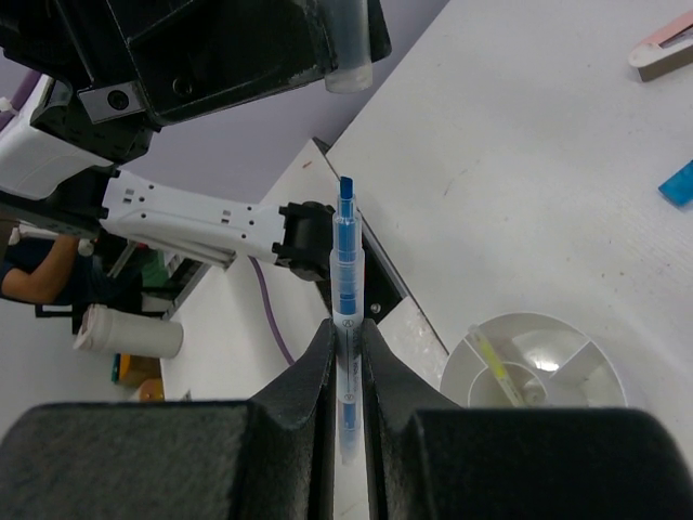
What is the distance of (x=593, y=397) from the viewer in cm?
34.9

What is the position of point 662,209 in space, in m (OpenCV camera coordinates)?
(0.279, -0.052, 0.382)

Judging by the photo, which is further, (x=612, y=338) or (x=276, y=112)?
(x=276, y=112)

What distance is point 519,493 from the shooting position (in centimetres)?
3.0

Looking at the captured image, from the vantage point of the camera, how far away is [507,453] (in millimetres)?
32

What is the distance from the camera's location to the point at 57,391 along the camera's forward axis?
224.6 centimetres

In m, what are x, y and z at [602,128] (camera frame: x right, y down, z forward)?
(0.258, -0.144, 0.439)

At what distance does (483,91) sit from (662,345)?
370mm

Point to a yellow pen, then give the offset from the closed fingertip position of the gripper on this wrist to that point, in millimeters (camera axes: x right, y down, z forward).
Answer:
[488,362], offset (103, 55, 173)

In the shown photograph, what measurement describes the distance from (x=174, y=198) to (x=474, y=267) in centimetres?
34.8

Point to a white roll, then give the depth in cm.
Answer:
[128,337], 83.5 cm

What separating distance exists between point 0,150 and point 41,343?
2534 millimetres

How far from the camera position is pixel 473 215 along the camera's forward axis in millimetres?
518

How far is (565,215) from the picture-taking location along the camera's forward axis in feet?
1.445

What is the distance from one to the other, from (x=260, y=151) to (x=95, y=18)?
0.657 meters

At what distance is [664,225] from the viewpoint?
1.240 ft

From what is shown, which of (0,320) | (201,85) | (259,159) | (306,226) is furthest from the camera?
(0,320)

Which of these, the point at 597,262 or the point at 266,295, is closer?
the point at 597,262

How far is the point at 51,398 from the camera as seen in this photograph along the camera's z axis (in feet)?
7.246
